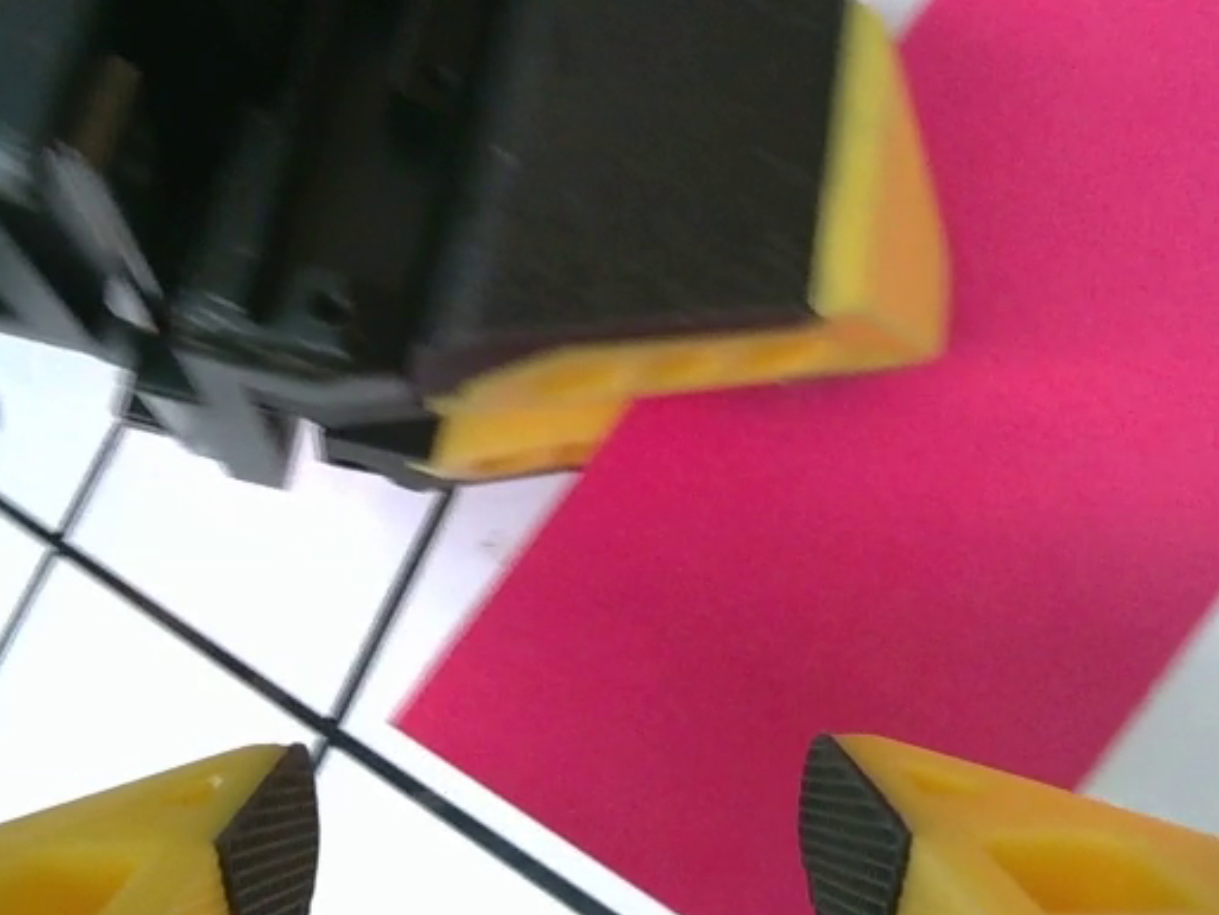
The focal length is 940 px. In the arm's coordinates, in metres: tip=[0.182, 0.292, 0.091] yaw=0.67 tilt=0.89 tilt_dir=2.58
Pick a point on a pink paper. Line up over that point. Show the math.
Pink paper: pixel (980, 545)
Going straight down, the gripper lands at: (738, 790)
Gap right in the picture ≈ 0.045 m
Gap up in the picture ≈ 0.037 m
Picture right, in the arm's axes = (cos(yaw), sin(yaw)) = (cos(0.67), sin(0.67)) = (0.784, 0.621)
Picture up, in the arm's axes = (-sin(yaw), cos(yaw)) = (-0.621, 0.784)
Move = gap right × picture right + gap up × picture up = 0.045 × (0.784, 0.621) + 0.037 × (-0.621, 0.784) = (0.012, 0.057) m
Goal = tip + move = (0.182, 0.292) + (0.012, 0.057) = (0.194, 0.349) m
Distance to move = √(0.012² + 0.057²) = 0.058 m
Lined up already (within 0.02 m)? 0.058 ≥ 0.02, so no
